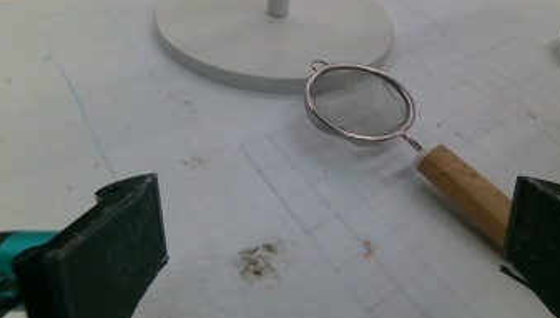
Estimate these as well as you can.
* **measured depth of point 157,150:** 21.6 cm
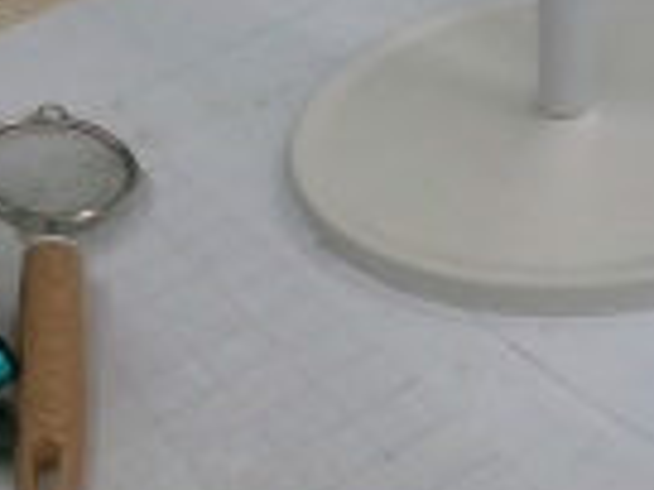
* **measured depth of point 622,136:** 38.9 cm
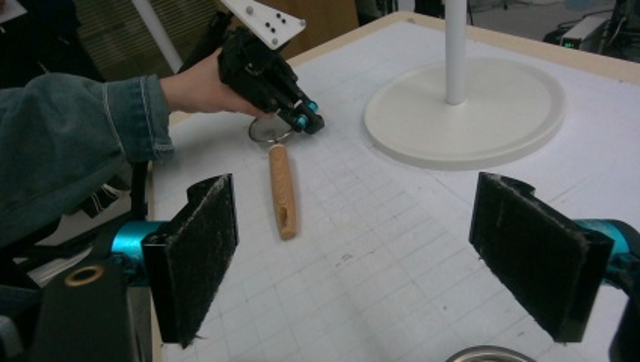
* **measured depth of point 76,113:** 35.0 cm
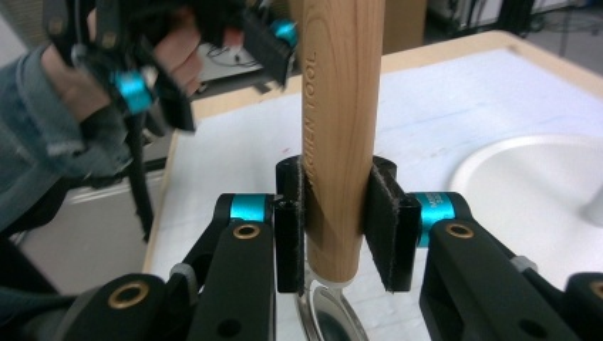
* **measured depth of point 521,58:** 43.9 cm
